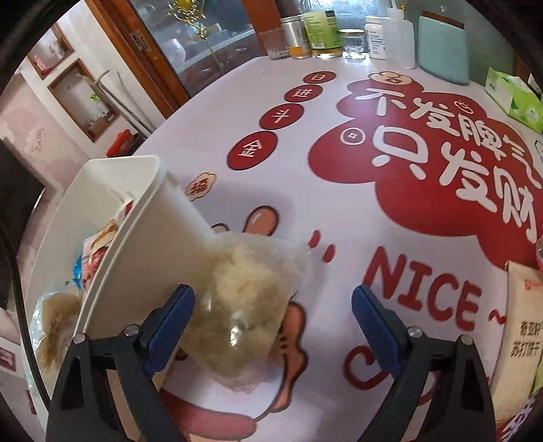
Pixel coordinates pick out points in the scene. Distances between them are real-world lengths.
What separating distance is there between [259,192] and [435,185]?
0.153m

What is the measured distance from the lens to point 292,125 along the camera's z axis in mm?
222

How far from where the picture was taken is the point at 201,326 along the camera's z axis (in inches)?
4.03

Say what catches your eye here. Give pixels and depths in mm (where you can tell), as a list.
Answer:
- teal canister (441,46)
- white bin (134,238): 77 mm

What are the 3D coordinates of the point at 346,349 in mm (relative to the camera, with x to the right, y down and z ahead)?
(44, 74, 99)

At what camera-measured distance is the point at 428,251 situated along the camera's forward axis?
11.2 cm

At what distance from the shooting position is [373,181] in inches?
6.01

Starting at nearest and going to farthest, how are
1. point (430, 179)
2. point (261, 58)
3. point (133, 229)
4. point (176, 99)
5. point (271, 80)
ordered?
1. point (133, 229)
2. point (430, 179)
3. point (271, 80)
4. point (261, 58)
5. point (176, 99)

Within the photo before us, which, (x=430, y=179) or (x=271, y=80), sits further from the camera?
(x=271, y=80)

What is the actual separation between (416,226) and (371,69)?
32.3 centimetres

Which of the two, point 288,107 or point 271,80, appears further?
point 271,80

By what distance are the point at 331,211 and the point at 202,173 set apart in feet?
0.495

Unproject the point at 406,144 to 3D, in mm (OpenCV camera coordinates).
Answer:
(131, -76, 162)

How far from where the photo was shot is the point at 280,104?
0.848 feet

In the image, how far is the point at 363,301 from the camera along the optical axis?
3.68 inches

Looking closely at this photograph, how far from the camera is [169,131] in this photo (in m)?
0.344

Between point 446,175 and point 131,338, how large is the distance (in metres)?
0.237

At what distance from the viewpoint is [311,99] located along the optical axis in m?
0.245
